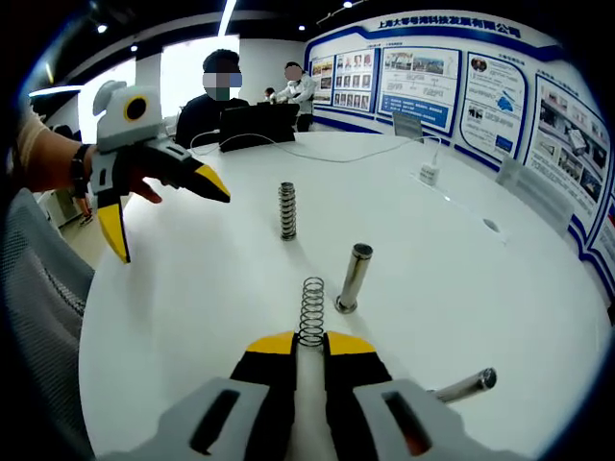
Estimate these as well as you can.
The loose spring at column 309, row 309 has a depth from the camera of 5.6in.
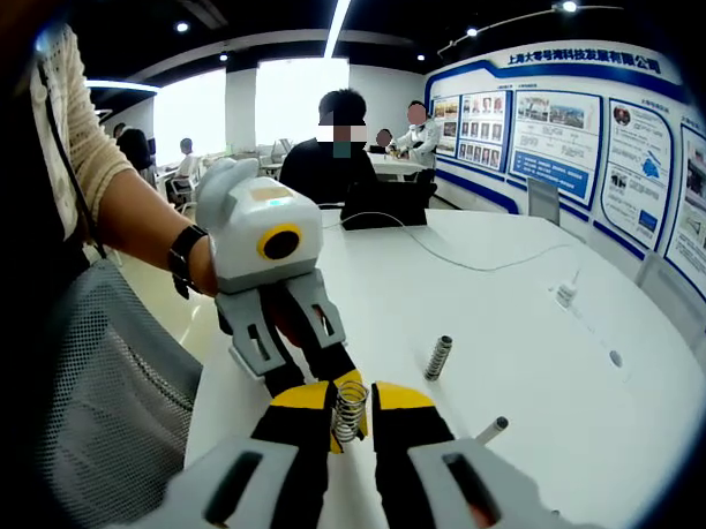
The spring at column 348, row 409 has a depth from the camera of 4.3in.
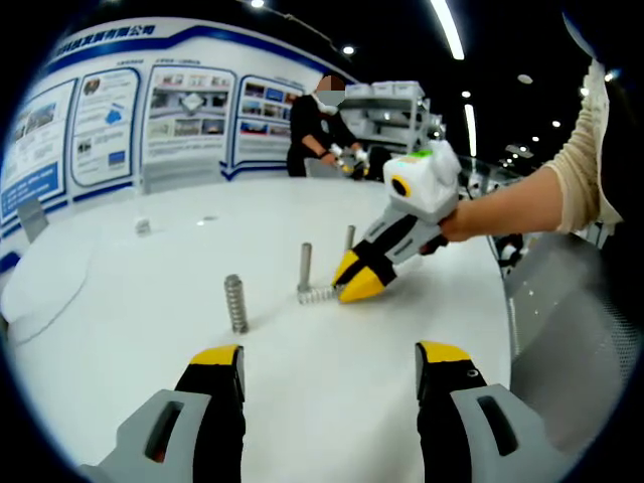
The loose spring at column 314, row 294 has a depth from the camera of 9.4in.
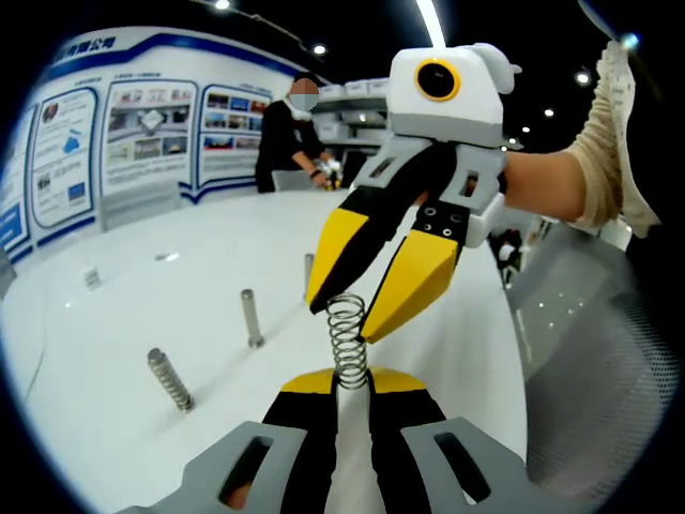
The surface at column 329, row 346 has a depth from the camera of 8.1in.
